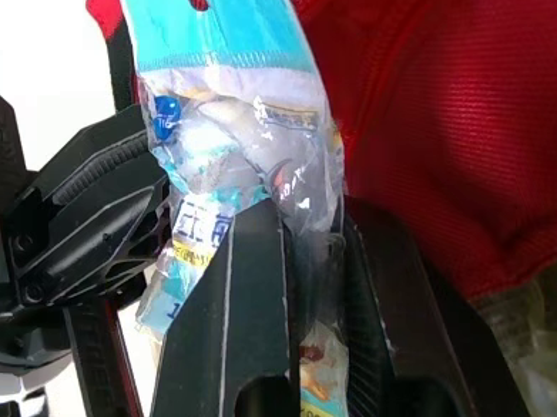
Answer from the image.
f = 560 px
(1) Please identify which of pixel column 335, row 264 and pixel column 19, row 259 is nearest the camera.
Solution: Pixel column 335, row 264
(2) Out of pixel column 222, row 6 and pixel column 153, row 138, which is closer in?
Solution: Pixel column 222, row 6
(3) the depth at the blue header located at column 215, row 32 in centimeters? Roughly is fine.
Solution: 9 cm
